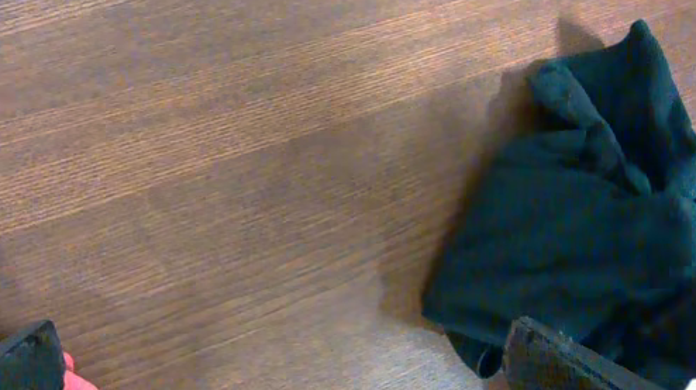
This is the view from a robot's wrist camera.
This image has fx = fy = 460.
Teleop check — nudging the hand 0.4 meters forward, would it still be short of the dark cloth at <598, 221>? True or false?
false
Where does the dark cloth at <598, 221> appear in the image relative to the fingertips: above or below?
above
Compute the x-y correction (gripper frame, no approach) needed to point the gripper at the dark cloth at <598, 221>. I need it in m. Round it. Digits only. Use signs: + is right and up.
[0.19, -0.07]
